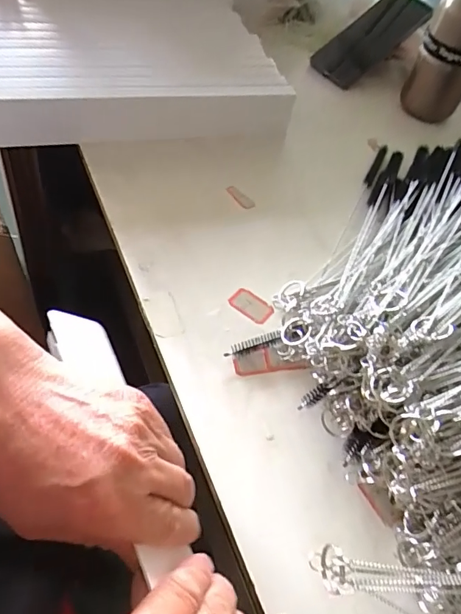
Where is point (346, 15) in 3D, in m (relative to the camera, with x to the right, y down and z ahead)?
(0.161, -0.405, 0.637)

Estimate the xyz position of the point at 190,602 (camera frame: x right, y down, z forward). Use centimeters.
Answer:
(-1.9, 13.6, 21.0)

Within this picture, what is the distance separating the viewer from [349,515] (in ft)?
0.984

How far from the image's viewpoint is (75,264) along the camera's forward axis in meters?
1.045

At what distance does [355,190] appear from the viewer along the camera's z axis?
48.9 cm

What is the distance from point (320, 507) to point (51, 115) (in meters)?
0.416

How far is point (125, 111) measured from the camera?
458mm

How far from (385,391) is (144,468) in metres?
0.153

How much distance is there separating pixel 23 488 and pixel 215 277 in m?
0.231

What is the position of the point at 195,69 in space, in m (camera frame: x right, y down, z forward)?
(-0.058, -0.393, 0.762)

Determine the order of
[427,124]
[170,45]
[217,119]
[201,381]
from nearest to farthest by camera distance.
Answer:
1. [201,381]
2. [217,119]
3. [427,124]
4. [170,45]

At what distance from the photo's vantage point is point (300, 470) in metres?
0.316

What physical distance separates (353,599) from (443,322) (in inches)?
7.14

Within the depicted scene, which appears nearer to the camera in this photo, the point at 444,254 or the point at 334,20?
the point at 444,254

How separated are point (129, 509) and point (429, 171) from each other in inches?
15.99

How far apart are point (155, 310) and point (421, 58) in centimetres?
44.9

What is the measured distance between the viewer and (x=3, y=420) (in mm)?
218

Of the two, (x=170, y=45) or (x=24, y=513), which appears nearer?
(x=24, y=513)

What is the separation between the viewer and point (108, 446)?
0.220 metres

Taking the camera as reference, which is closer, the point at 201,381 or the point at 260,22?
the point at 201,381

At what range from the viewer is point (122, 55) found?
29.62 inches

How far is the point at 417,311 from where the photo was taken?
1.029ft

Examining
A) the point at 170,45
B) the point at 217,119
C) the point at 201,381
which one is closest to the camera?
the point at 201,381
